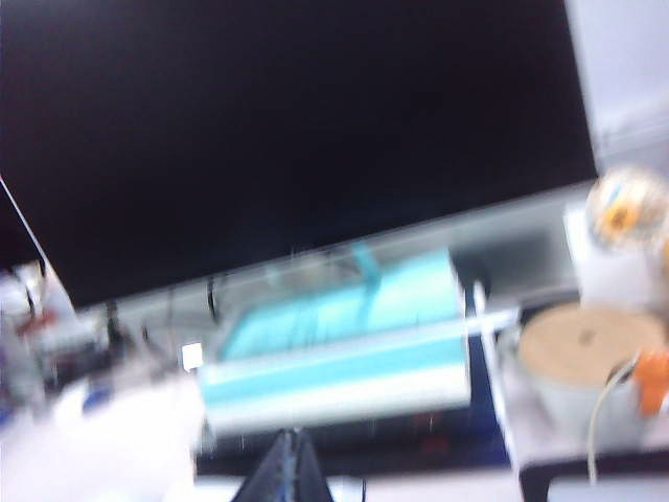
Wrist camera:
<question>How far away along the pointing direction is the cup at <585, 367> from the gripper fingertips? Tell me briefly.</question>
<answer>Looks like 7.7 inches.</answer>
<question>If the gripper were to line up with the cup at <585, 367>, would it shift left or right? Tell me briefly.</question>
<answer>From what I can see, right.</answer>
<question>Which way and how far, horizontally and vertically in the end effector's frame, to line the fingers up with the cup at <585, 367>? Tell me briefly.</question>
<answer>The gripper should go 7.3 inches right and 6.9 inches down.</answer>
